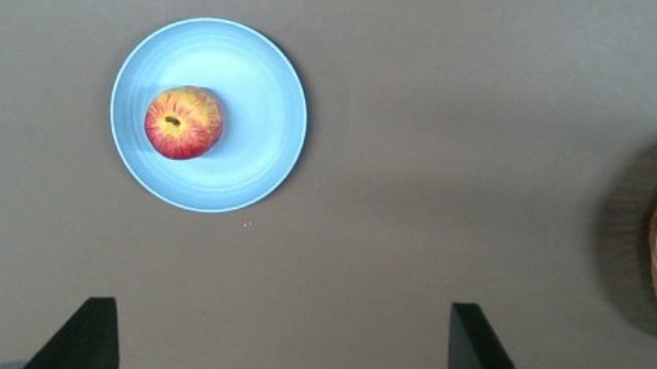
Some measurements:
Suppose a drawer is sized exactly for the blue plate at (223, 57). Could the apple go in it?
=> yes
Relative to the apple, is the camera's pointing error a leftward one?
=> no
